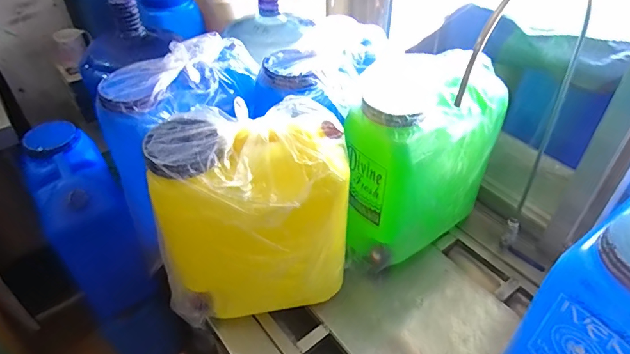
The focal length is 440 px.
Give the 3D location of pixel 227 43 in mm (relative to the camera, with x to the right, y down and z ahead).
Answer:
(-187, -287, 942)

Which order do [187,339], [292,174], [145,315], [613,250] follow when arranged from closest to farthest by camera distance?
[613,250] < [292,174] < [145,315] < [187,339]

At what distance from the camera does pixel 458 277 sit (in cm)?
101.8

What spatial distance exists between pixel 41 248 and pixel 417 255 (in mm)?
1131

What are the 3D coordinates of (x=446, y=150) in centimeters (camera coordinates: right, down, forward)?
(25.0, -5.0, 83.6)

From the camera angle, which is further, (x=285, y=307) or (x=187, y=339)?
(x=187, y=339)

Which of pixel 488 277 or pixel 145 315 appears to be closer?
pixel 488 277

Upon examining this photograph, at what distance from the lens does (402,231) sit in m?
0.928

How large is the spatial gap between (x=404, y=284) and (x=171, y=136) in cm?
60.7

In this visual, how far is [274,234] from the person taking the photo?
742 mm

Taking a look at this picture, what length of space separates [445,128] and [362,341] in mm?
465

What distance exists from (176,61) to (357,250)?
0.572 metres

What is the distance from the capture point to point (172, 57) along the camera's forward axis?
2.861 ft

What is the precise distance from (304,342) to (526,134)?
0.756 metres

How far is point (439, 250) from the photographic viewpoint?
3.525ft

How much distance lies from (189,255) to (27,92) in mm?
1235

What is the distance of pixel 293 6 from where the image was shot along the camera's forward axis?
4.368ft

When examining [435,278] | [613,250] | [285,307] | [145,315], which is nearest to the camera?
[613,250]

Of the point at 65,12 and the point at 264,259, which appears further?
the point at 65,12

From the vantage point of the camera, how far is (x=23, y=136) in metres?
1.128

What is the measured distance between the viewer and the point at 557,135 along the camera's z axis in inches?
38.90

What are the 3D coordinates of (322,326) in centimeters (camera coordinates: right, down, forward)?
(1.6, 31.6, 93.1)

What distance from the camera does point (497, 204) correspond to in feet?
3.712
